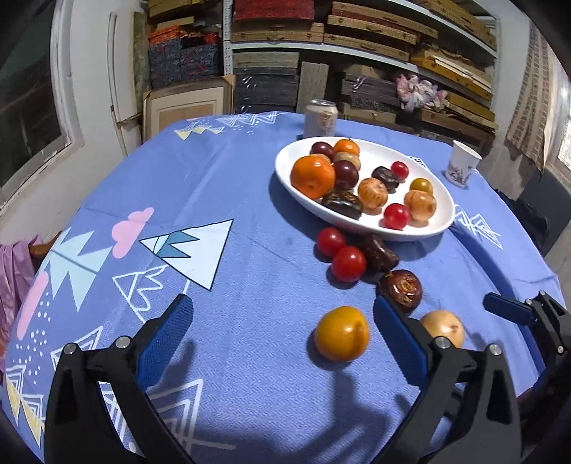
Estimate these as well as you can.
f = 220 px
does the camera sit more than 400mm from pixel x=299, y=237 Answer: Nope
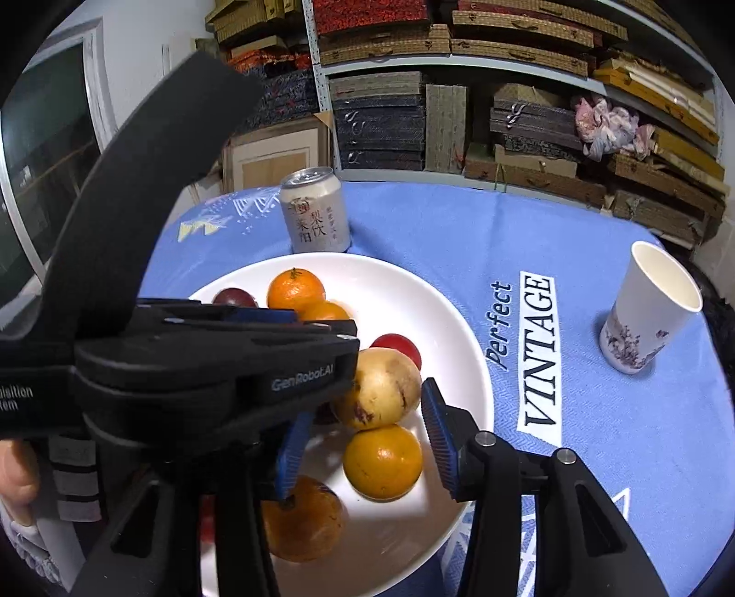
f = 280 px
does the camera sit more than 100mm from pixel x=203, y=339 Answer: Nope
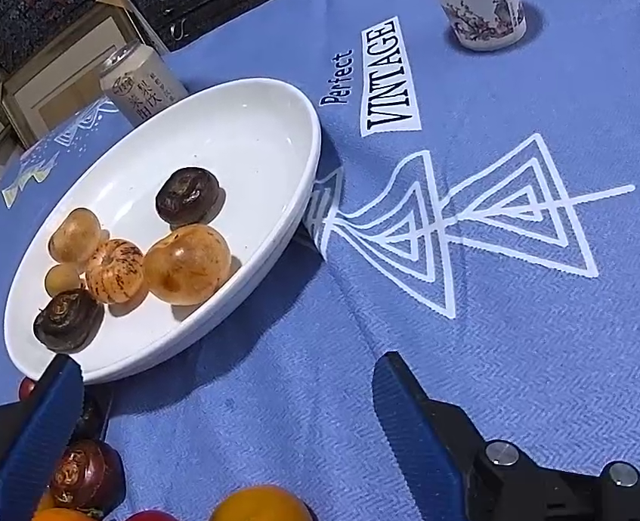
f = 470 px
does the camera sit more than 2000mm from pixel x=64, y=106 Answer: Nope
